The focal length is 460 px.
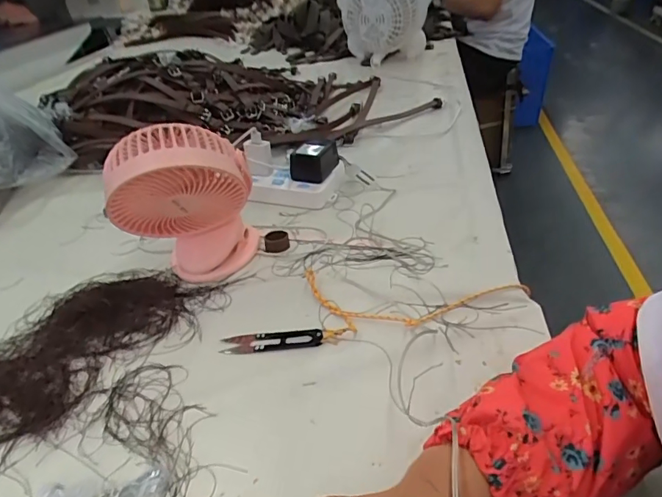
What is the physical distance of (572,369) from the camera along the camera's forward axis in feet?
1.075

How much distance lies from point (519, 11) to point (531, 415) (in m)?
1.643

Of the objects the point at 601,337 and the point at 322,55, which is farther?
the point at 322,55

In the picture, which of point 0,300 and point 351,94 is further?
point 351,94

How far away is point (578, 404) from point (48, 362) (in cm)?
46.4

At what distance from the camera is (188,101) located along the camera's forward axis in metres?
0.779

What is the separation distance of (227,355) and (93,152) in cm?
49.9

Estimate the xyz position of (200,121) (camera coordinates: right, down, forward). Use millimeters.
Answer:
(-222, -215, 783)

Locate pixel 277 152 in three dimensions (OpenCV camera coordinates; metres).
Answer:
(-0.090, -0.163, 0.783)

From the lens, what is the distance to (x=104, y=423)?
399 mm

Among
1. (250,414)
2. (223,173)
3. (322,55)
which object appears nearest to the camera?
(250,414)

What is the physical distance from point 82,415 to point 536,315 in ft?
1.450

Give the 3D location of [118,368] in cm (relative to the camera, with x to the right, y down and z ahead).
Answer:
(-20.6, 11.6, 44.8)

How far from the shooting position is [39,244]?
0.606 metres

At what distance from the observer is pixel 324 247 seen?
0.575 metres

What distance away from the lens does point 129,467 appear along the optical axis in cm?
37.0

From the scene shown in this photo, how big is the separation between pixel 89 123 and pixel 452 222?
23.99 inches

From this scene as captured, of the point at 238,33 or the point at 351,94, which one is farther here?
the point at 238,33

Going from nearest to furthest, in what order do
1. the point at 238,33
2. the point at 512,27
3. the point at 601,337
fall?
1. the point at 601,337
2. the point at 238,33
3. the point at 512,27

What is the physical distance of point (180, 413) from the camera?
0.401 metres

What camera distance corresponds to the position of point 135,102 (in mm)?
768

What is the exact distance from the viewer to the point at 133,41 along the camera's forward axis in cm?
139.1

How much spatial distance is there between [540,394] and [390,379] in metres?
0.138
